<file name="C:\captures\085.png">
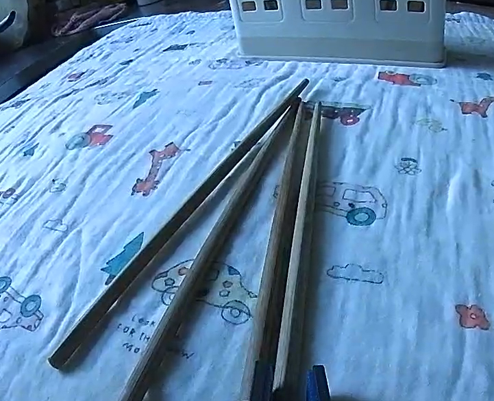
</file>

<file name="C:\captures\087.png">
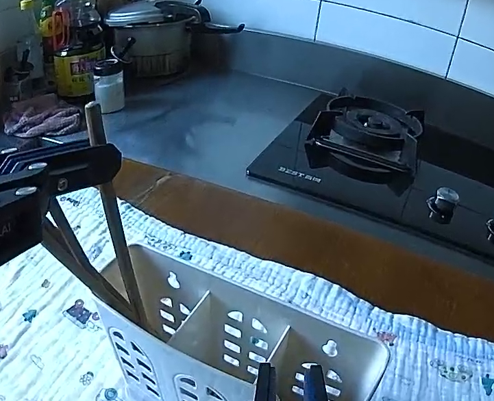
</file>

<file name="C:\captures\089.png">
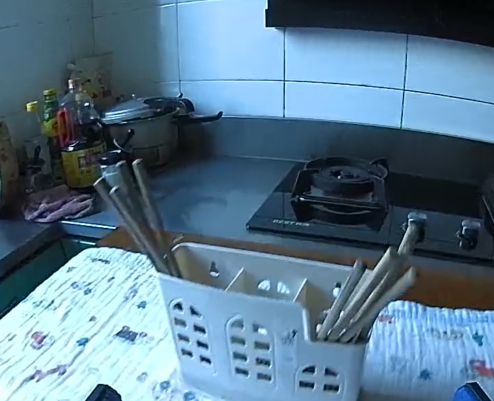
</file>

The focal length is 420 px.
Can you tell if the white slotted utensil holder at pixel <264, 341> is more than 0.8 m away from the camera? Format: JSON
{"answer": false}
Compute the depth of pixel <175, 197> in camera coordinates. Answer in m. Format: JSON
{"answer_m": 0.969}
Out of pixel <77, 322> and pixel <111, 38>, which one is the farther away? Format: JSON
{"answer": "pixel <111, 38>"}
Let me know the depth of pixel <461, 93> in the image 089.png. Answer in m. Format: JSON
{"answer_m": 0.984}
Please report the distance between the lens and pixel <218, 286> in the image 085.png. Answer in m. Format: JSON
{"answer_m": 0.164}
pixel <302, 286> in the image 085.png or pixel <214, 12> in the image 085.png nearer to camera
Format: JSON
{"answer": "pixel <302, 286> in the image 085.png"}
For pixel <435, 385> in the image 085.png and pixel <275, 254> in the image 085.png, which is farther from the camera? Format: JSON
{"answer": "pixel <275, 254> in the image 085.png"}
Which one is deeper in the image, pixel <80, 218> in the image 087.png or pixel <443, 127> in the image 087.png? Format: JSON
{"answer": "pixel <443, 127> in the image 087.png"}
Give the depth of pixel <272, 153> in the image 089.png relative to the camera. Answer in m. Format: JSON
{"answer_m": 1.208}
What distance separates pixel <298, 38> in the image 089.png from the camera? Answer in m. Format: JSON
{"answer_m": 1.090}
